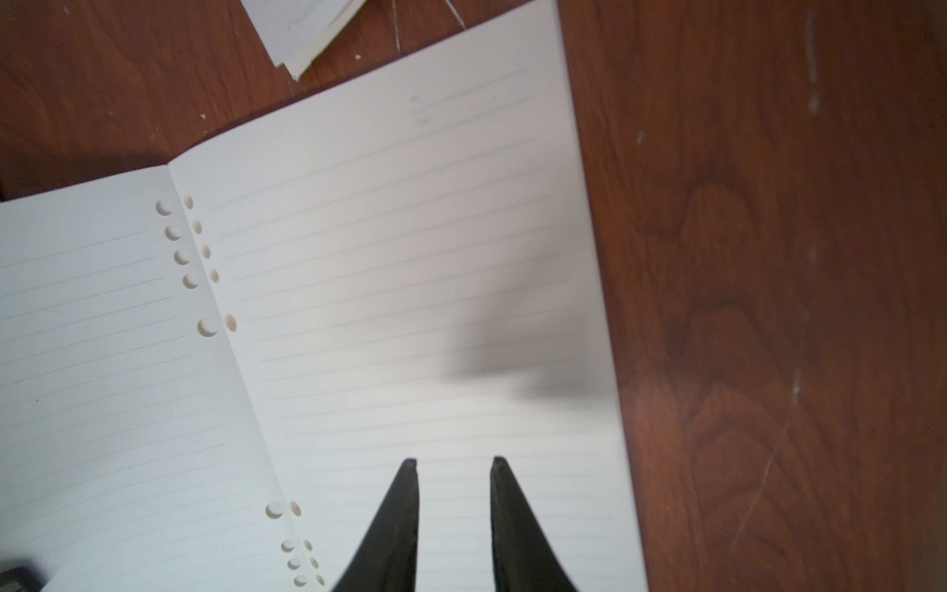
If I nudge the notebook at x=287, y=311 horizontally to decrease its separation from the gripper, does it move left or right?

Right.

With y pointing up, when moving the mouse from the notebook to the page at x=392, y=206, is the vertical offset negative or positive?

Positive.

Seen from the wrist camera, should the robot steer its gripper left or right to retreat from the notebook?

Right.

